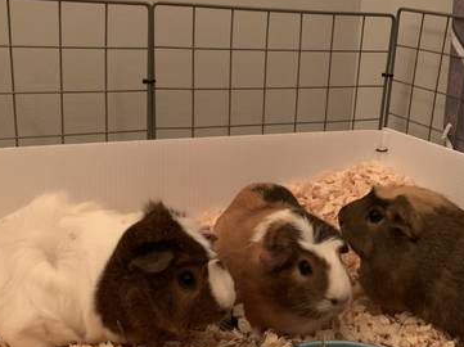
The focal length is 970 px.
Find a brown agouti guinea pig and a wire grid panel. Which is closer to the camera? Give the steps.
Brown agouti guinea pig: at (463, 269), depth ~ 95.5 cm
Wire grid panel: at (267, 70), depth ~ 138.3 cm
Comparison: 95.5 < 138.3
Answer: brown agouti guinea pig
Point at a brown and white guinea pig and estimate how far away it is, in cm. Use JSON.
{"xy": [93, 275], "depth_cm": 87.8}
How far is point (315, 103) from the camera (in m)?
1.444
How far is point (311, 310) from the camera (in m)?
0.902
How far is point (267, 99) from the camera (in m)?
1.392
